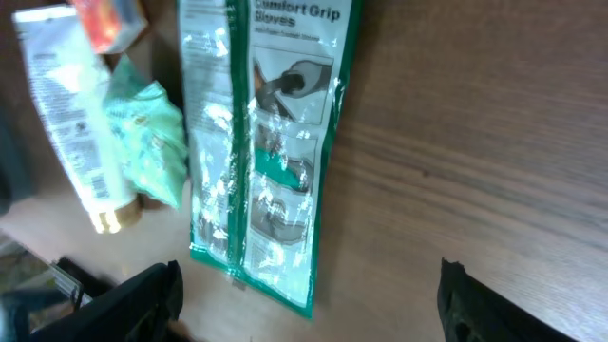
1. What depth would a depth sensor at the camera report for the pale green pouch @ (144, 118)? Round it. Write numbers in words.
twenty-two centimetres
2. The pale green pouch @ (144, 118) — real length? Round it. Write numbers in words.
thirteen centimetres
